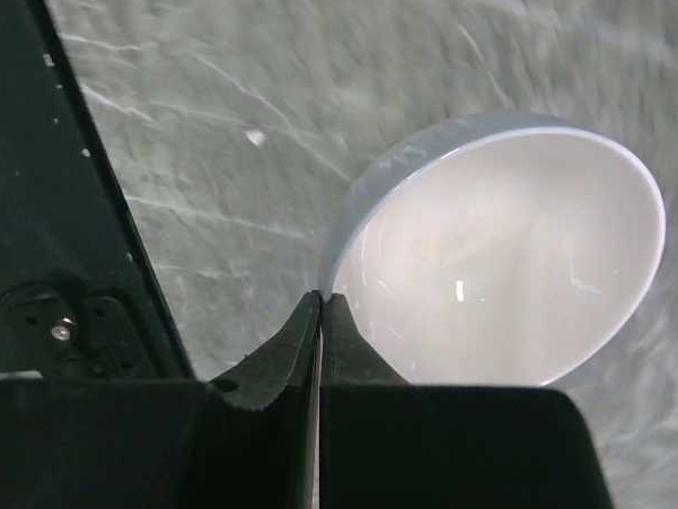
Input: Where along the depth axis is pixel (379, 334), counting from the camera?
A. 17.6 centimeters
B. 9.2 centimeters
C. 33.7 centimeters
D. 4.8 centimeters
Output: A. 17.6 centimeters
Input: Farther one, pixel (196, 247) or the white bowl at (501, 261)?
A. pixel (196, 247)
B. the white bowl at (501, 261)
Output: A. pixel (196, 247)
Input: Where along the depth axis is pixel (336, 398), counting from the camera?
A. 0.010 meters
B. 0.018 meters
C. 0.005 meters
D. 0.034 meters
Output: D. 0.034 meters
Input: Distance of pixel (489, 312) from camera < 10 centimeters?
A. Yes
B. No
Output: B. No
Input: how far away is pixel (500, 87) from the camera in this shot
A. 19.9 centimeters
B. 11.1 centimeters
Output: A. 19.9 centimeters
